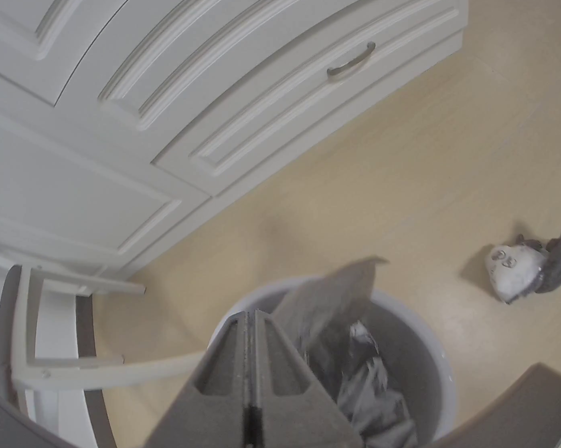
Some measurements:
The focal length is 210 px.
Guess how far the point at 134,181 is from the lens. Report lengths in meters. 0.34 meters or so.
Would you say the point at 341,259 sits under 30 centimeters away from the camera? No.
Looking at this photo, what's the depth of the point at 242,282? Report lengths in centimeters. That's 47 centimeters.
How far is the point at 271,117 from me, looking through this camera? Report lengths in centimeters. Estimated at 35 centimeters.
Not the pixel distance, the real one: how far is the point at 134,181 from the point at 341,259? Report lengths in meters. approx 0.43 meters
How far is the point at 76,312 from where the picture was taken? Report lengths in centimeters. 69 centimeters from the camera.
